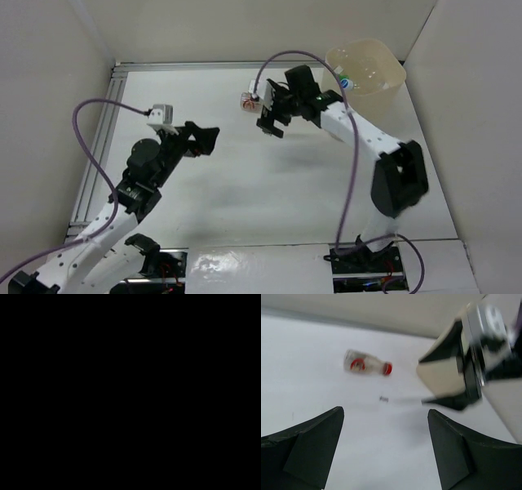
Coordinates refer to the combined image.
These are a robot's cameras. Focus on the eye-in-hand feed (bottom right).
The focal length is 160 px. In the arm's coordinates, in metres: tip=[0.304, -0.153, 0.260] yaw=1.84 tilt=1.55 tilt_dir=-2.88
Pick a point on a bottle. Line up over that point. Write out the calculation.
Bottle: at (365, 367)
Spot straight below the gripper: (333, 469)
Error right in the image ≈ 0.020 m
Error up in the image ≈ 0.271 m
Image right, in the arm's axes = (cos(yaw), sin(yaw)) = (cos(1.84), sin(1.84)) = (-0.266, 0.964)
Image up, in the arm's axes = (-sin(yaw), cos(yaw)) = (-0.964, -0.266)
Move = error right × image right + error up × image up = 0.020 × (-0.266, 0.964) + 0.271 × (-0.964, -0.266) = (-0.267, -0.053) m
New position = tip + move = (0.304, -0.153) + (-0.267, -0.053) = (0.037, -0.206) m
Distance to move = √((-0.267)² + (-0.053)²) = 0.272 m
Already lined up (within 0.02 m)? 0.272 ≥ 0.02, so no
